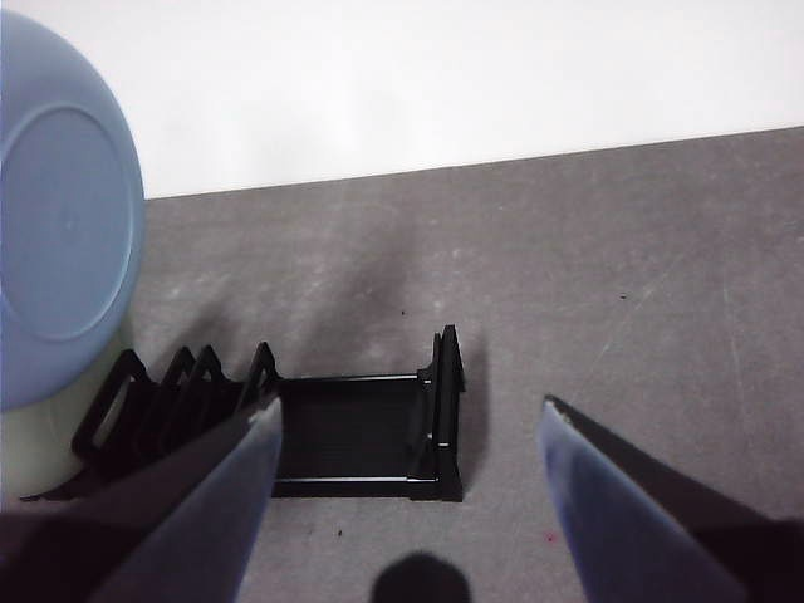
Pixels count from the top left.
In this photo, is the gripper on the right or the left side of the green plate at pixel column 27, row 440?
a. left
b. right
b.
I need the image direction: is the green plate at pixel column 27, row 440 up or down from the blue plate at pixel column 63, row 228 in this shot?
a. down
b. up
a.
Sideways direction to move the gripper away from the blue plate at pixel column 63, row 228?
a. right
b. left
a.
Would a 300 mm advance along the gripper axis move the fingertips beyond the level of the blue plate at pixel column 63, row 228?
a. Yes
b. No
a.
